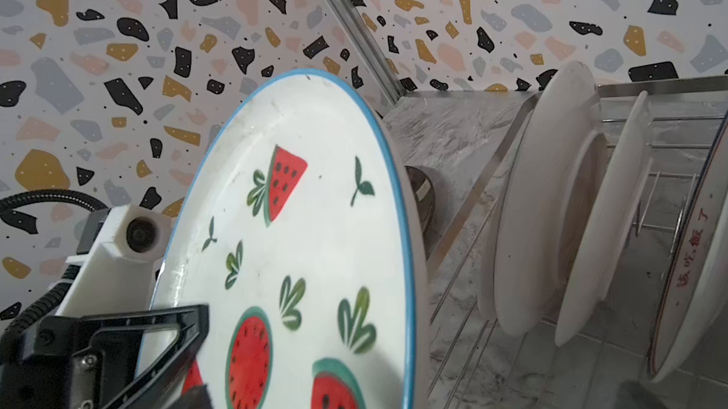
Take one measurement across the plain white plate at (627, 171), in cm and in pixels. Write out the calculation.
Actual size ≈ 14.8 cm
Edges: (570, 338), (649, 107)
Size in the image = √((649 - 570)² + (338 - 107)²) = 244 px
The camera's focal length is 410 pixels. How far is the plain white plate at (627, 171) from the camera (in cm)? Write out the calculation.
Depth = focal length · actual size / size in the image = 410 · 14.8 / 244 = 24.9 cm
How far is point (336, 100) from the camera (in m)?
0.16
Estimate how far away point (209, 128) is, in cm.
71.4
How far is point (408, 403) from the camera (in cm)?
8.8
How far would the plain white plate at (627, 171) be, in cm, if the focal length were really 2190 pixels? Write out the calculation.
Depth = focal length · actual size / size in the image = 2190 · 14.8 / 244 = 132.8 cm
